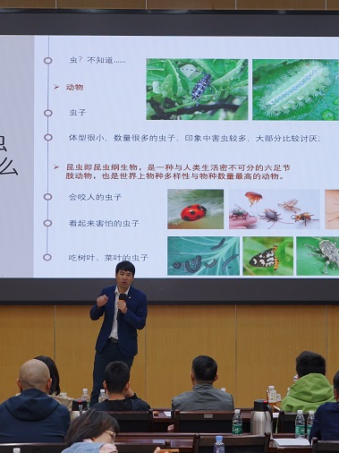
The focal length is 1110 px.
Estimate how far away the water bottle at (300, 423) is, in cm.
722.1
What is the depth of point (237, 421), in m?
7.221
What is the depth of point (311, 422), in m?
6.942
